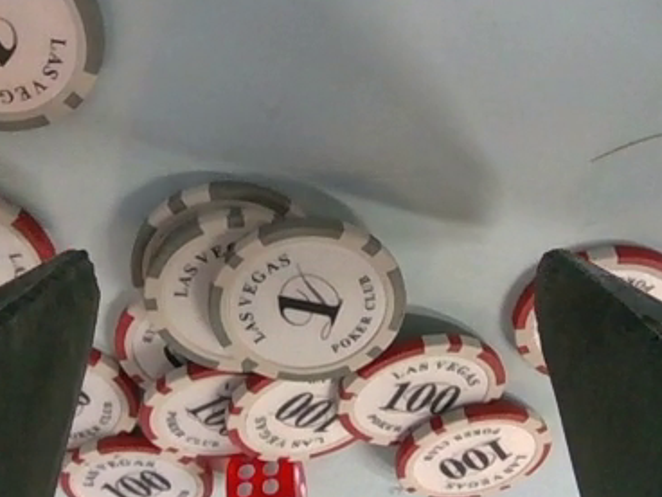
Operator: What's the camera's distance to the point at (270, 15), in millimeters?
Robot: Roughly 128 millimeters from the viewpoint.
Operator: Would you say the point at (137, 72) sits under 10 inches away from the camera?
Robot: Yes
